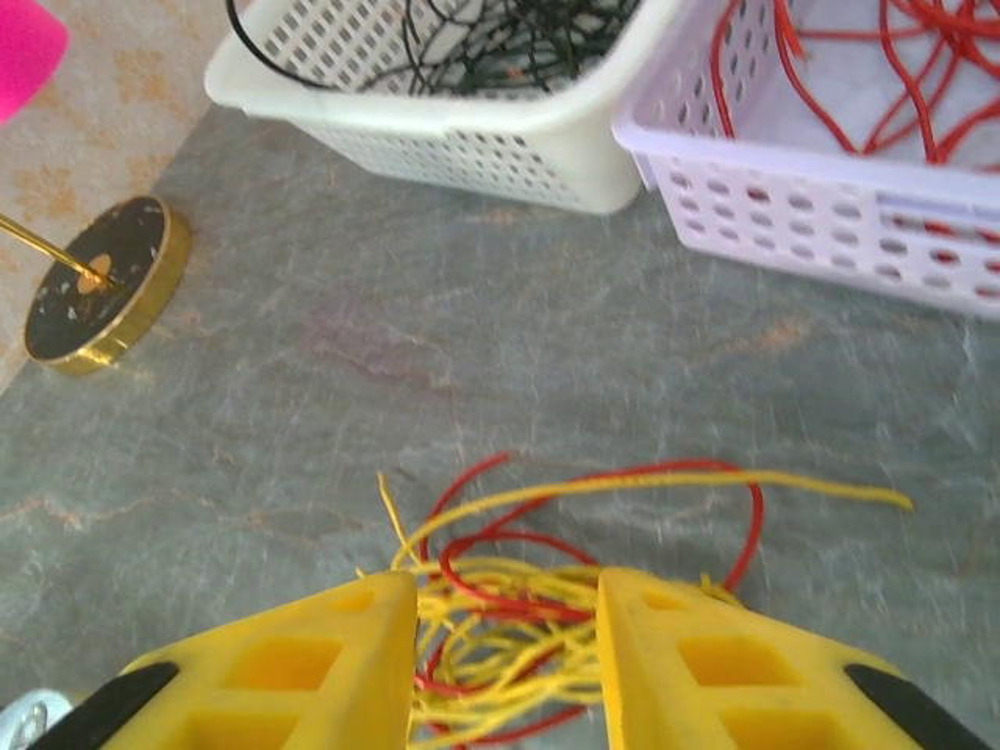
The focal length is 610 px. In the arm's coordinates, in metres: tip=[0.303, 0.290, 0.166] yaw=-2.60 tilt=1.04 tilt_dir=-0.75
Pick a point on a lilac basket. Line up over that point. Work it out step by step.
Lilac basket: at (872, 230)
Where the gripper would land: (689, 668)
Error right in the image ≈ 0.086 m
Error up in the image ≈ 0.122 m
Image right, in the arm's axes = (cos(yaw), sin(yaw)) = (cos(-2.60), sin(-2.60)) = (-0.857, -0.516)
Image up, in the arm's axes = (-sin(yaw), cos(yaw)) = (0.516, -0.857)
Move = error right * image right + error up * image up = 0.086 * (-0.857, -0.516) + 0.122 * (0.516, -0.857) = (-0.011, -0.149) m
Goal = tip + move = (0.303, 0.290) + (-0.011, -0.149) = (0.292, 0.141) m
Length of the move = sqrt((-0.011)^2 + (-0.149)^2) = 0.149 m
Already lined up (within 0.02 m)? 0.149 >= 0.02, so no
